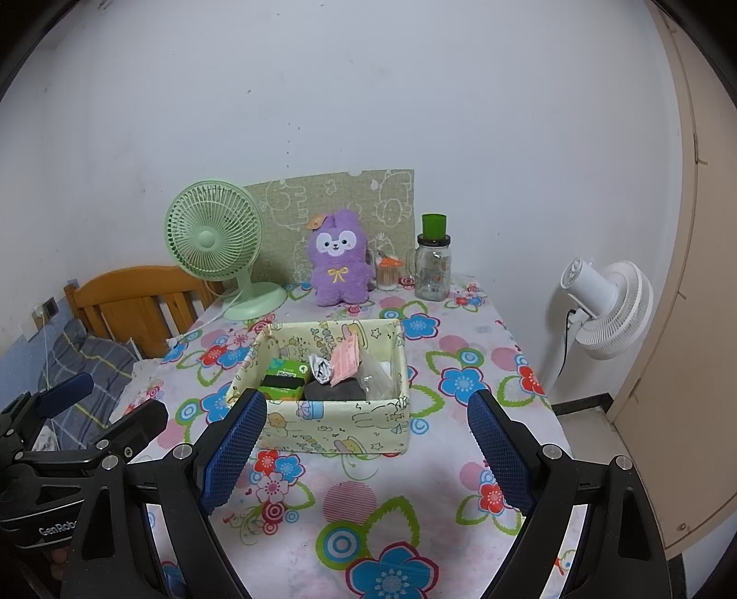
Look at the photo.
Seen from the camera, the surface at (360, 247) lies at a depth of 62.8 centimeters.
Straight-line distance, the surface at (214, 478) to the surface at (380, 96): 72.2 centimeters.
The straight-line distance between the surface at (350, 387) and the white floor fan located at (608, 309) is 68.9 centimeters.
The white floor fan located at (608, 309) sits 53.6 centimeters from the camera.
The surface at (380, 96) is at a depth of 51.6 centimeters.
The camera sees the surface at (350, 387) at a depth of 31.9 centimeters.
